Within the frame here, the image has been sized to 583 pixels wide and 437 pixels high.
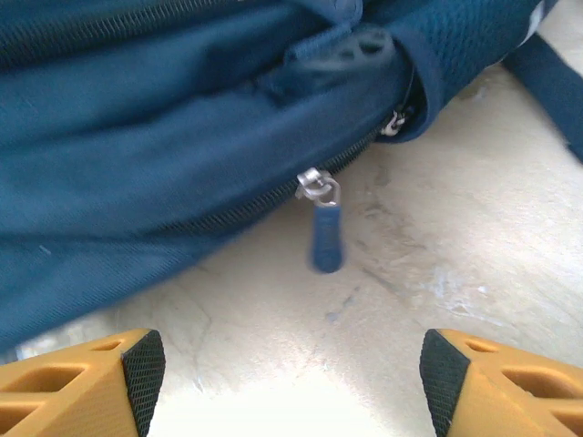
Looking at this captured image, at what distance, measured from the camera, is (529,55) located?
8.11 inches

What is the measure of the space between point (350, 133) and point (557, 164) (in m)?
0.118

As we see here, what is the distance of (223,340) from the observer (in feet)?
0.692

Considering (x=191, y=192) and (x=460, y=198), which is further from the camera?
(x=460, y=198)

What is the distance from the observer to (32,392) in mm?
63

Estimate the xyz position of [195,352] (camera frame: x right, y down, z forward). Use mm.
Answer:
(-56, 82, 215)

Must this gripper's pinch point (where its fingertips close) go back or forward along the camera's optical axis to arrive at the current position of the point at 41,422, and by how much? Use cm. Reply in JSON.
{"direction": "back", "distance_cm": 4.0}

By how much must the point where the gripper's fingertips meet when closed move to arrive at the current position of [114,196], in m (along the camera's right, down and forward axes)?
(-0.064, -0.041, 0.036)

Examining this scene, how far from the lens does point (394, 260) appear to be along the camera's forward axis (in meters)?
0.193

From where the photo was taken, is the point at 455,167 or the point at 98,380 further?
the point at 455,167

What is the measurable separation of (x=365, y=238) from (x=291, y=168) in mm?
83

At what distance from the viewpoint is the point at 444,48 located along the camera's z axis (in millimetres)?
139

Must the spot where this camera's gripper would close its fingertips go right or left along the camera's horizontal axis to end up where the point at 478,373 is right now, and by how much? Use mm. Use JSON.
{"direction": "right", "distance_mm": 35}

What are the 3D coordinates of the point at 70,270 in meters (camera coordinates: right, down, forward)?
(-0.089, 0.022, 0.144)

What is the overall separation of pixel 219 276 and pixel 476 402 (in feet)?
0.603

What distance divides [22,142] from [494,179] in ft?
0.722

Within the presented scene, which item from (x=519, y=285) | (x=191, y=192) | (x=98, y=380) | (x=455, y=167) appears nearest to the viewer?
(x=98, y=380)

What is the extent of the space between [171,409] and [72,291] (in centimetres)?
10.2

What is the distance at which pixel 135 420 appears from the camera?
80mm

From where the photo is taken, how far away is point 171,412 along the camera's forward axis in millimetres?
203

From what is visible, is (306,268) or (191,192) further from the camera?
(306,268)

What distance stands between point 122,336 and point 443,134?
202mm

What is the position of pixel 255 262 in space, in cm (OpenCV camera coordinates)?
(-2.1, 2.9, 22.7)

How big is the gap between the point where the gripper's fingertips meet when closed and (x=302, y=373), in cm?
10.3

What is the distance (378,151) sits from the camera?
22.8cm

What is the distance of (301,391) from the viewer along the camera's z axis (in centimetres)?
18.1

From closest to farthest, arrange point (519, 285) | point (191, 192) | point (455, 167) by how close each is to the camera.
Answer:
1. point (191, 192)
2. point (519, 285)
3. point (455, 167)
